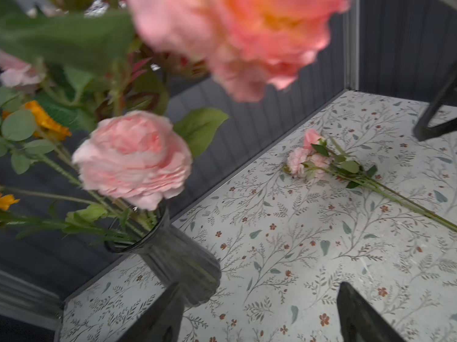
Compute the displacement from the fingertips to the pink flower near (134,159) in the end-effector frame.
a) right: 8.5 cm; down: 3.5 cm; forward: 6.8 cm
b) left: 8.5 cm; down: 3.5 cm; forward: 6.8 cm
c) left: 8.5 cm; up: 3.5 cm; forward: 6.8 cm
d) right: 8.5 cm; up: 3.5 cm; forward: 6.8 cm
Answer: c) left: 8.5 cm; up: 3.5 cm; forward: 6.8 cm
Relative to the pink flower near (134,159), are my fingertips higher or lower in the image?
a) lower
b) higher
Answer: a) lower
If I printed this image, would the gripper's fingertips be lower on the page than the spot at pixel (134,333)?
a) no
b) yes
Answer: a) no
